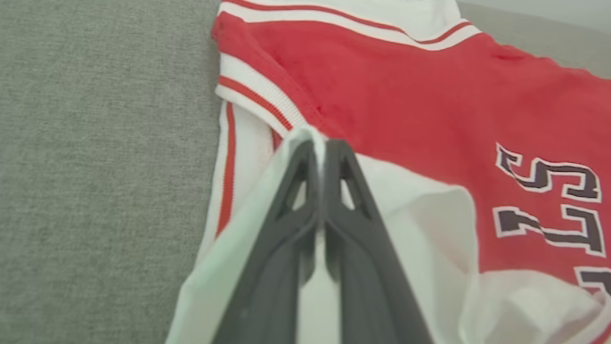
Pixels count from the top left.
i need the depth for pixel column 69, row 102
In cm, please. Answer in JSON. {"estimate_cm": 16.7}
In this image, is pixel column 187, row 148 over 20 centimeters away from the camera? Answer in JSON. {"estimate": false}
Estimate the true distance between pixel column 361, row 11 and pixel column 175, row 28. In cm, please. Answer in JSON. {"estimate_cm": 11.5}
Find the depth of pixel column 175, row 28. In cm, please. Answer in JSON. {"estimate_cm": 21.4}
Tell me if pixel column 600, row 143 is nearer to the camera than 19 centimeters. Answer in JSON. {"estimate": false}
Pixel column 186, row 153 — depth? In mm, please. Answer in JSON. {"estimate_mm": 168}
